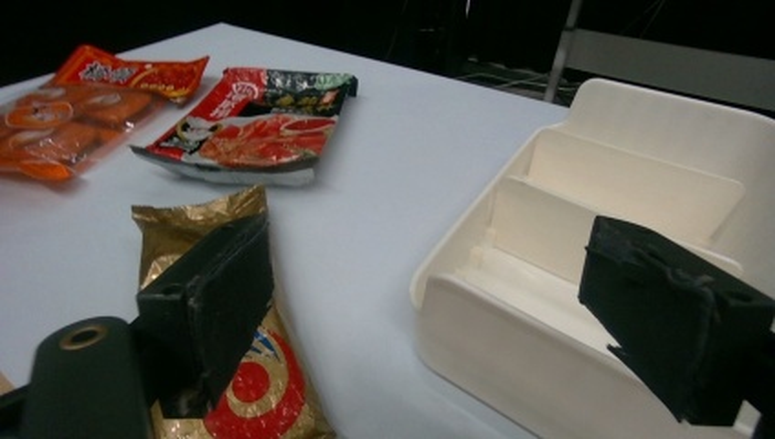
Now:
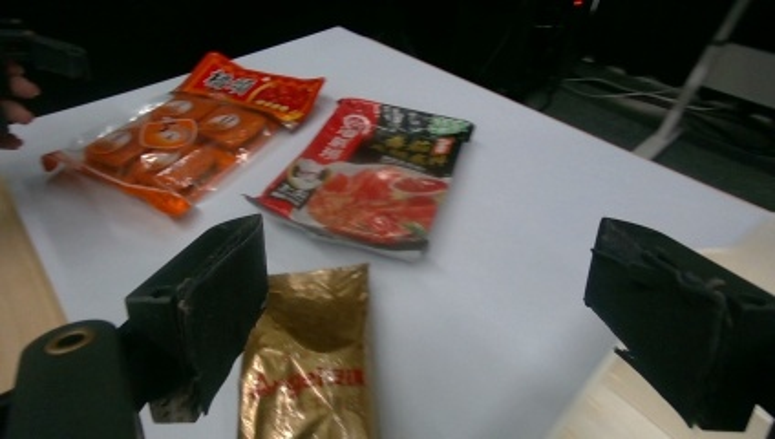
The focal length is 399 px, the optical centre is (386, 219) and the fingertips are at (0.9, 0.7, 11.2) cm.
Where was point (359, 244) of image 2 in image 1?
[253, 172]
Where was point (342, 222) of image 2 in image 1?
[235, 156]
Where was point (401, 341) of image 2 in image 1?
[303, 247]
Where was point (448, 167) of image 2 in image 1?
[335, 111]
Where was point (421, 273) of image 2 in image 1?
[316, 195]
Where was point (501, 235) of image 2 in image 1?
[389, 158]
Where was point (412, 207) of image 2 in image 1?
[302, 138]
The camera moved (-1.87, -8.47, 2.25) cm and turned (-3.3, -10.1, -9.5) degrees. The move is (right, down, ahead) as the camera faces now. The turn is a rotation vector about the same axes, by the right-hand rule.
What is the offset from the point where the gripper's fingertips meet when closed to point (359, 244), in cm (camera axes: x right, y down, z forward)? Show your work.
Match in image 1: (253, 172)
Lens distortion: small
Without the rotation = (253, 172) rotated by (3.3, 10.1, 9.5) degrees = (337, 136)
Shift in y = 136 - 244 = -108 px
Pixels from centre = 136 - 219 = -83 px
Depth = (focal length × move down - pixels from centre × move ahead) / shift = (399 × (-8.47) - (-83) × 2.25) / (-108) = (-3379.53 - (-186.75)) / (-108) = -3192.78 / (-108) = 29.6 cm
Right of the camera = (x - centre x) × depth / focal length = (359 - 386) × 29.6 / 399 = -2.0 cm
Down from the camera = (y - centre y) × depth / focal length = (244 - 219) × 29.6 / 399 = 1.9 cm
Offset = (right, down, depth) - fingertips = (-2.0, 1.9, 29.6) - (0.9, 0.7, 11.2) = (-2.9, 1.2, 18.4) cm
Between the fingers? no
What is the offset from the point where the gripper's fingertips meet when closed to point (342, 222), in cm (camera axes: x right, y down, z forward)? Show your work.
Match in image 1: (235, 156)
Lens distortion: small
Without the rotation = (235, 156) rotated by (3.3, 10.1, 9.5) degrees = (323, 118)
Shift in y = 118 - 222 = -104 px
Pixels from centre = 118 - 219 = -101 px
Depth = (focal length × move down - pixels from centre × move ahead) / shift = (399 × (-8.47) - (-101) × 2.25) / (-104) = (-3379.53 - (-227.25)) / (-104) = -3152.28 / (-104) = 30.3 cm
Right of the camera = (x - centre x) × depth / focal length = (342 - 386) × 30.3 / 399 = -3.3 cm
Down from the camera = (y - centre y) × depth / focal length = (222 - 219) × 30.3 / 399 = 0.2 cm
Offset = (right, down, depth) - fingertips = (-3.3, 0.2, 30.3) - (0.9, 0.7, 11.2) = (-4.2, -0.5, 19.1) cm
Between the fingers? no
